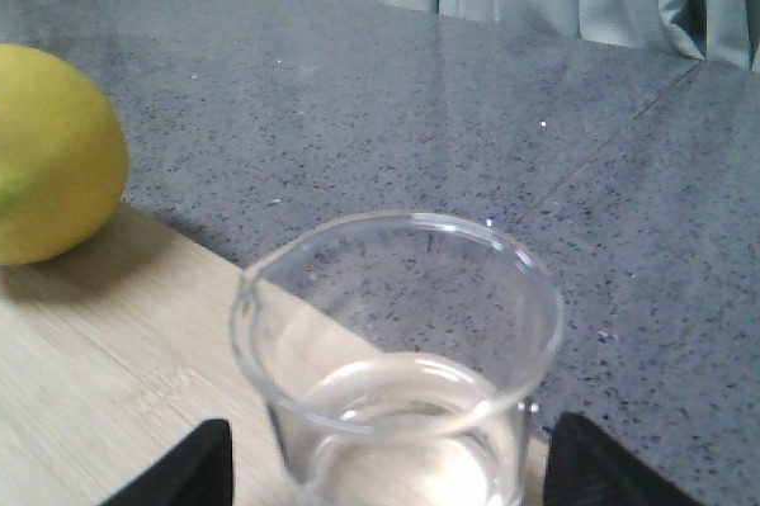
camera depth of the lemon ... 0.17 m.
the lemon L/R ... Left.
